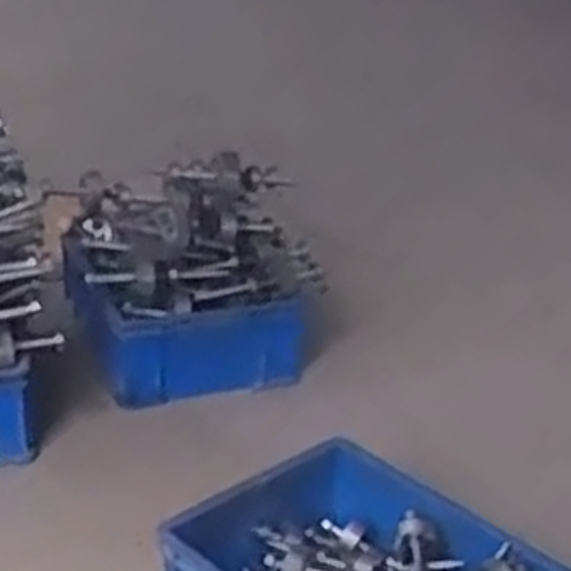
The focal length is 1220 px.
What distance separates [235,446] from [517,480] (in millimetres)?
522

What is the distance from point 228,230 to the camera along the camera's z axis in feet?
6.11

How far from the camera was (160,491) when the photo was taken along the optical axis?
162.8 centimetres

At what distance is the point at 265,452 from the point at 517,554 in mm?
570

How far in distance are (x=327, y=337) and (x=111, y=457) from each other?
1.522 ft

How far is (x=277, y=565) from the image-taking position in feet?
4.33

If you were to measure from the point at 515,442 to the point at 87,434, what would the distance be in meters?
0.70

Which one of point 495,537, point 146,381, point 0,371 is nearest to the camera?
point 495,537

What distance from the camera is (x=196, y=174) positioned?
1.82m

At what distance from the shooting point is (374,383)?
2022 mm

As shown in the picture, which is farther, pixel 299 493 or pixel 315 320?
pixel 315 320

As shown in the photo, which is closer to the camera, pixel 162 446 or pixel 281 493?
pixel 281 493

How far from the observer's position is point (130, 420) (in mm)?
1715

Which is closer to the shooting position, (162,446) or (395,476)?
(395,476)

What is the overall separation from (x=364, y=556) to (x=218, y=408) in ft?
1.52

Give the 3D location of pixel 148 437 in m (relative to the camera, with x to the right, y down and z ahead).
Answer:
(-0.192, 0.213, 1.699)

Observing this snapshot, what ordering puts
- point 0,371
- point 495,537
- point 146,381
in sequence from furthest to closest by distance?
point 146,381, point 0,371, point 495,537

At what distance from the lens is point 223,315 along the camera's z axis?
1.83m

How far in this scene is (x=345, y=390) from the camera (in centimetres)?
202.3

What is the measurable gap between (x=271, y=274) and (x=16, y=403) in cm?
44.4

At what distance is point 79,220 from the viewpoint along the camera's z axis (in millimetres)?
2004

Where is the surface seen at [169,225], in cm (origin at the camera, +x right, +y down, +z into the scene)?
(-17.0, -8.7, 179.6)

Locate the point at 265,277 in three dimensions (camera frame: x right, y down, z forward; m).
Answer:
(-0.029, -0.011, 1.827)
